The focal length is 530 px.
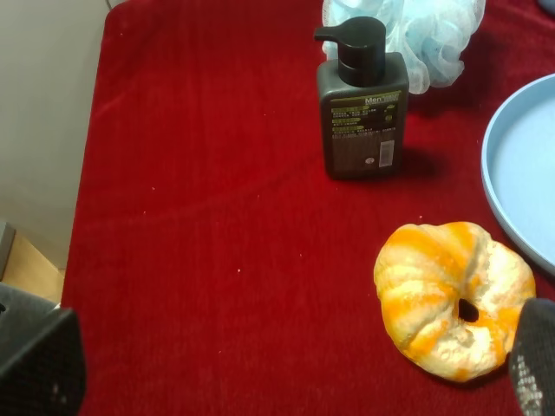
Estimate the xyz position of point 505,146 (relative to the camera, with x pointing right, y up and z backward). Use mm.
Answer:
(190, 49, -443)

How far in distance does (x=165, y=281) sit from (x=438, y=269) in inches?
8.14

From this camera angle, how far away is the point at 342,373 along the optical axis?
0.360 m

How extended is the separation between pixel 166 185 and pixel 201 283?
10.9 centimetres

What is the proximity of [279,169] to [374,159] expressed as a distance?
0.283 ft

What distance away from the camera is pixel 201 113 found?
52.3 centimetres

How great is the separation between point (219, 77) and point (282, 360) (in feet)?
1.013

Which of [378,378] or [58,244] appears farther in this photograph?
[58,244]

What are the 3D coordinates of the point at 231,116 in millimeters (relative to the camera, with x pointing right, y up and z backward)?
(-44, 86, -515)

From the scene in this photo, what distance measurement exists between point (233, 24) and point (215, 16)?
2.9 centimetres

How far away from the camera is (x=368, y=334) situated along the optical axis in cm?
37.4

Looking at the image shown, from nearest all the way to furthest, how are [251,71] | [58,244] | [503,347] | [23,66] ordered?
[503,347], [251,71], [23,66], [58,244]

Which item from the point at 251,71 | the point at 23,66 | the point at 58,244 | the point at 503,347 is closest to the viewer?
the point at 503,347

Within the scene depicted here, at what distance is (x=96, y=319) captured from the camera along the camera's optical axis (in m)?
0.404

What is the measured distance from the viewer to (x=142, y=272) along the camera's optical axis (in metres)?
0.424

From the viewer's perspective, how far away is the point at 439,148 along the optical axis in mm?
464

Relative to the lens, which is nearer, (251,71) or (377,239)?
(377,239)

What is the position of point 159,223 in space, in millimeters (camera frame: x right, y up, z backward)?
(-99, -16, -450)

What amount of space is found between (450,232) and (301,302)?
0.388ft

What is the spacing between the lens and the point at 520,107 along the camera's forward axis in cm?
44.8

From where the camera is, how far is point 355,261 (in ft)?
1.342

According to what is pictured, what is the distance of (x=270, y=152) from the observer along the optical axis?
0.483 m

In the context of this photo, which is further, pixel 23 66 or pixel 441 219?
pixel 23 66
